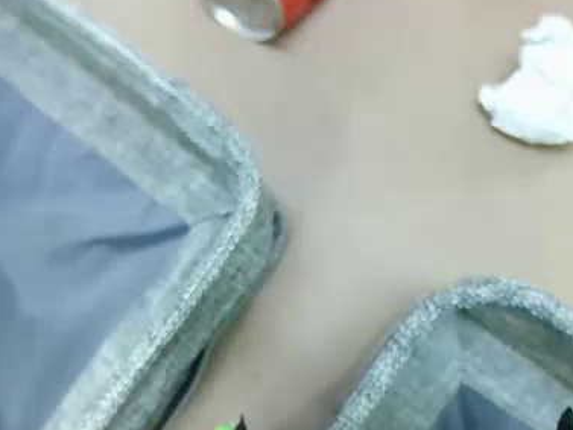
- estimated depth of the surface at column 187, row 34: 0.286 m
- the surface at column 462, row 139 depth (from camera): 0.265 m
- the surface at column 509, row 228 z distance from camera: 0.253 m
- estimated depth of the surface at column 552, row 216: 0.254 m
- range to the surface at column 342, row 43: 0.280 m
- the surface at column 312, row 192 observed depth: 0.261 m
